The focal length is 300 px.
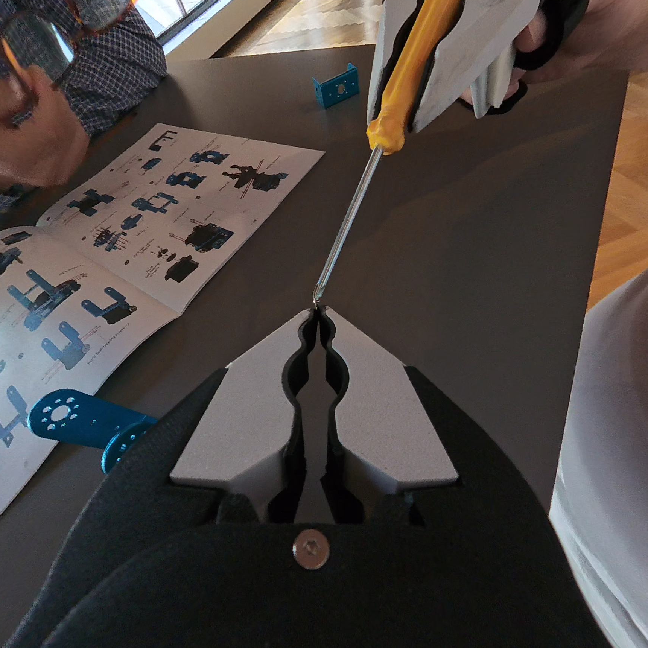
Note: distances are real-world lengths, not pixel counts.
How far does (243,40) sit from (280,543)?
5.124 m

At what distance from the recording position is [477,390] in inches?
6.33

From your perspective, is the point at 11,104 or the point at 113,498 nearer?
the point at 113,498

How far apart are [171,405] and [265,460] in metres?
0.159

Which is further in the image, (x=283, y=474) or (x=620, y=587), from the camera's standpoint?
(x=620, y=587)

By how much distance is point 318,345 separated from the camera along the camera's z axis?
0.195 meters

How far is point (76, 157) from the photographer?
31.5cm

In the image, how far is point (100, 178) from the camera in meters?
0.386

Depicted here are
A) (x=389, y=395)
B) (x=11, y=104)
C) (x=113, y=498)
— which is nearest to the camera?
(x=113, y=498)

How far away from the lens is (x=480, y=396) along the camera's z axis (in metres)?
0.159

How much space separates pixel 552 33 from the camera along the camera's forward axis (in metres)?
0.146

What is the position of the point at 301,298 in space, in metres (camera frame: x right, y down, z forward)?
(-0.017, -0.017, 0.220)

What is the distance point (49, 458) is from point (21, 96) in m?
0.296

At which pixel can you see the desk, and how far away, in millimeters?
(467, 250), 209 millimeters

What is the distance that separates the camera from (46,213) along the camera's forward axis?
0.366m

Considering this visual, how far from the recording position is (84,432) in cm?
16.0

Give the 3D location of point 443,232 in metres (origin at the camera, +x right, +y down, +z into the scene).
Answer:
(0.085, -0.064, 0.222)

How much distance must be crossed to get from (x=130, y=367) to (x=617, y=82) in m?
0.450

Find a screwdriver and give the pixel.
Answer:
(409, 78)

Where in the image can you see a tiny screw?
(315,308)
